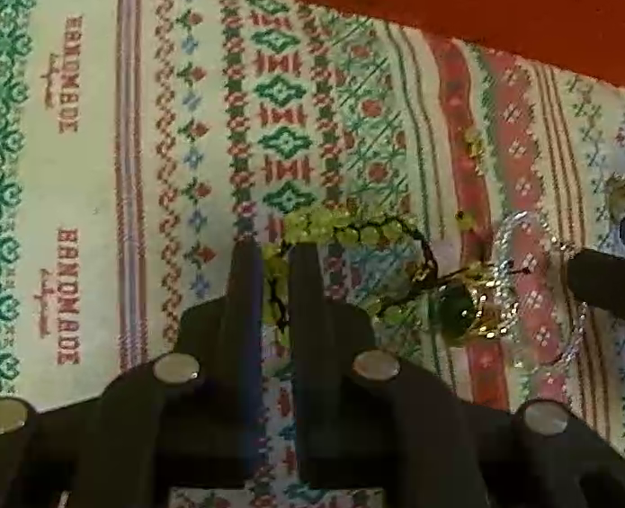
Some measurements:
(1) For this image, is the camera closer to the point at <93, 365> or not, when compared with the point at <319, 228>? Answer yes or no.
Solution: Yes.
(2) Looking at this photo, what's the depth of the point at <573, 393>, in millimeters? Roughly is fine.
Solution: Approx. 189 mm.
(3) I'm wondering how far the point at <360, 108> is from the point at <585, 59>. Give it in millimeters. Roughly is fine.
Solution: Approx. 110 mm.
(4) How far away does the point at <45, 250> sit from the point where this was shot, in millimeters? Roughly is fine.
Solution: Approx. 148 mm.
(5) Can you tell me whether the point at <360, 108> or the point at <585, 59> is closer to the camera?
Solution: The point at <360, 108>.
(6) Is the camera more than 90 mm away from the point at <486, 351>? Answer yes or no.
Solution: Yes.
